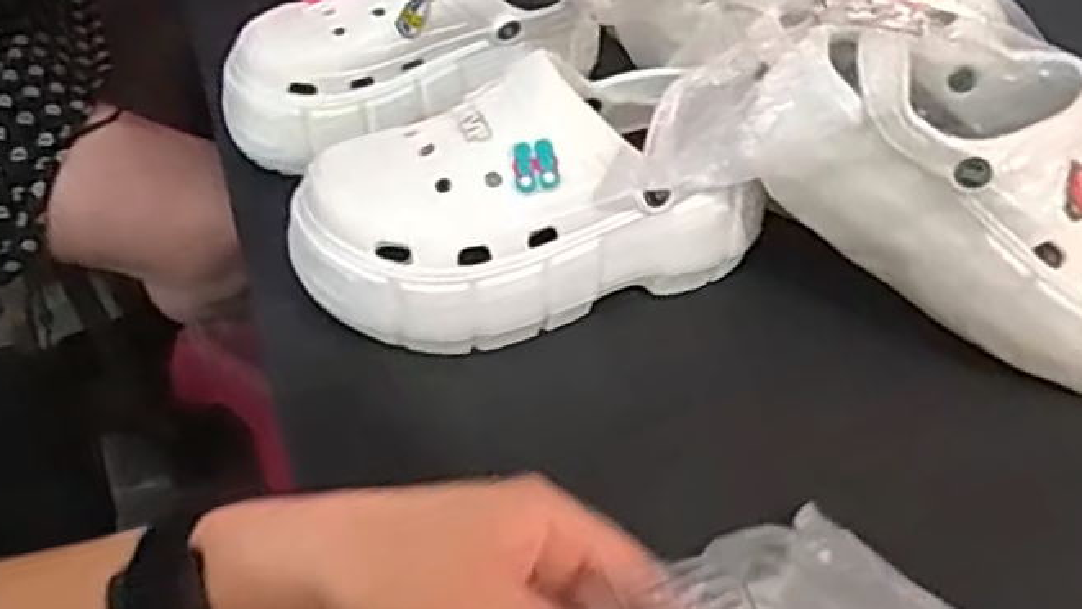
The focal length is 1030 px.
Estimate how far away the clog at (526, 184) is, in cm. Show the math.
Endpoints: (325, 313), (757, 184)
Real span ≈ 22.8 cm
Apparent span = √((757 − 325)² + (313 − 184)²) = 451 px
Depth = focal length × real span / apparent span = 1030 × 22.8 / 451 = 52.1 cm
